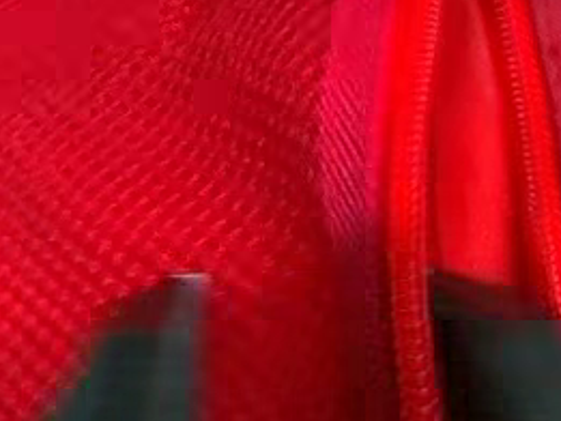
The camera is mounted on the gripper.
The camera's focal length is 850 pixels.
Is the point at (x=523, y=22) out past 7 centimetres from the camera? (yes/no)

yes

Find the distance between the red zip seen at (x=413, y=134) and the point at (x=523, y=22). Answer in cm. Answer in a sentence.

Between the red zip seen at (x=413, y=134) and the point at (x=523, y=22), the distance is 4.1 centimetres.

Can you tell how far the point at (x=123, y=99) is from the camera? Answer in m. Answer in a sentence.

The range from the camera to the point at (x=123, y=99) is 0.124 metres.

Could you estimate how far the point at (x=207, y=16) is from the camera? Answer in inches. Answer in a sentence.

The point at (x=207, y=16) lies at roughly 5.1 inches from the camera.

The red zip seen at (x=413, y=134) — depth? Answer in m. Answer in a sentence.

Relative to the camera, the red zip seen at (x=413, y=134) sits at a depth of 0.108 metres.

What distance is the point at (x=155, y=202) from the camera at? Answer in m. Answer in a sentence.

The distance from the camera to the point at (x=155, y=202) is 0.110 metres.

